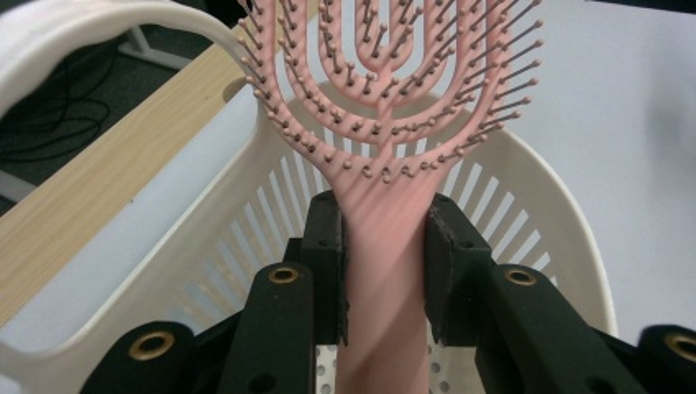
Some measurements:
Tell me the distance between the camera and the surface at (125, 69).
Approx. 144.8 cm.

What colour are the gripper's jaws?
The gripper's jaws are black.

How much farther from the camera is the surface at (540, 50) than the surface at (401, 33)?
Approx. 24.9 cm.

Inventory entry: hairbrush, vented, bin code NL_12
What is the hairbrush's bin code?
NL_12

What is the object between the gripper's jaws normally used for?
Brushing hair

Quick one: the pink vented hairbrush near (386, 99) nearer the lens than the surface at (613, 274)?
Yes.

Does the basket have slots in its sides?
Yes, it does.

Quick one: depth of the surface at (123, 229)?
Approx. 21.9 cm.

